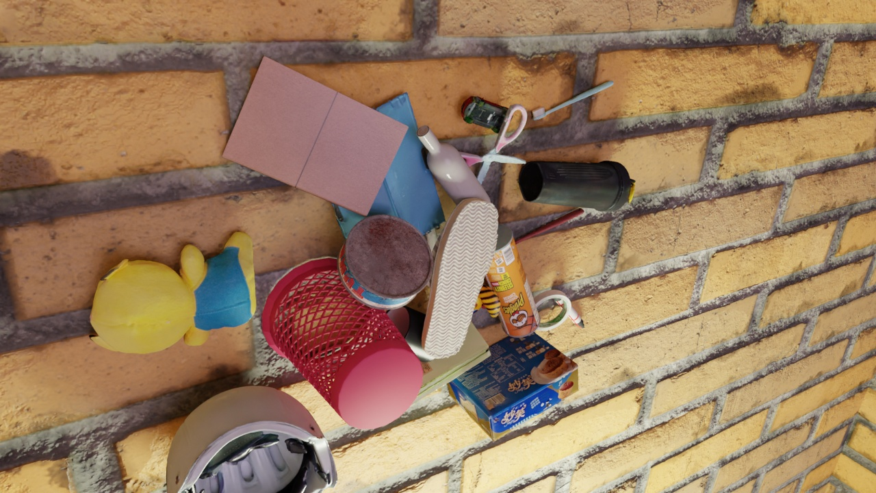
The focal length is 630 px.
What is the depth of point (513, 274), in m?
1.103
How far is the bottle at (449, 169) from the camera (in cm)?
97.5
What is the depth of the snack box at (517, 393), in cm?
119.4
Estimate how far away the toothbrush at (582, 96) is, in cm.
109.1
